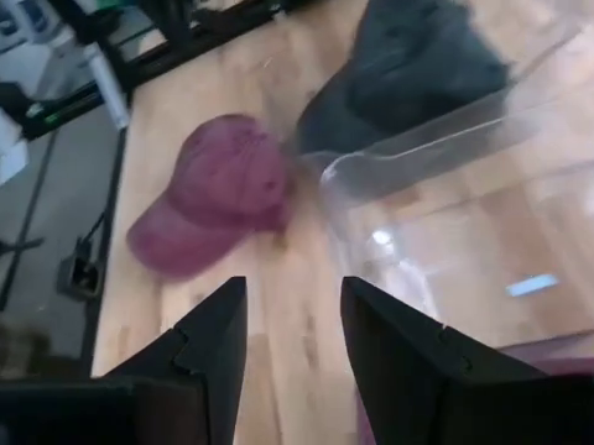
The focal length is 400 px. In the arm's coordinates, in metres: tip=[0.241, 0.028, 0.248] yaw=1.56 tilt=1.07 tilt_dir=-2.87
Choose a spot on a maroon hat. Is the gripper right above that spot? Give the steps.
Maroon hat: pixel (223, 202)
Spot straight below the gripper: (432, 437)
Gap right in the image ~ -0.151 m
Gap up in the image ~ 0.225 m
Image right, in the arm's axes = (cos(yaw), sin(yaw)) = (cos(1.56), sin(1.56)) = (0.011, 1.000)
Image up, in the arm's axes = (-sin(yaw), cos(yaw)) = (-1.000, 0.011)
Move = gap right * image right + gap up * image up = -0.151 * (0.011, 1.000) + 0.225 * (-1.000, 0.011) = (-0.227, -0.149) m
Target = tip + move = (0.241, 0.028) + (-0.227, -0.149) = (0.014, -0.121) m
Distance to move = sqrt((-0.227)**2 + (-0.149)**2) = 0.272 m
Lined up (within 0.02 m)? 0.272 >= 0.02, so no
